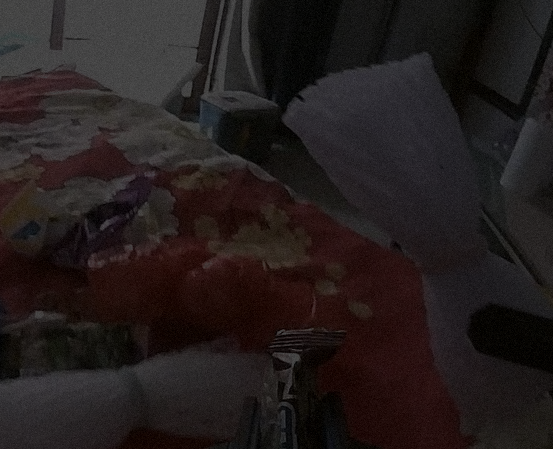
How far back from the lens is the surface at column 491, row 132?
Roughly 1.670 m.
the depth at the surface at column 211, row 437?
Roughly 0.176 m.
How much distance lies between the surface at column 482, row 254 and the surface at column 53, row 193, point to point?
Roughly 0.307 m.
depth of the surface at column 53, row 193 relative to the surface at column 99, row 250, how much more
Roughly 0.095 m.
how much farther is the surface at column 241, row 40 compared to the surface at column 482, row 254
Roughly 1.773 m.
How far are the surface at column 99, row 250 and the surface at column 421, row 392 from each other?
Roughly 0.193 m.
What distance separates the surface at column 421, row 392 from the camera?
Roughly 0.233 m.
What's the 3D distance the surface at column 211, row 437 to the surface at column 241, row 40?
Roughly 1.983 m.
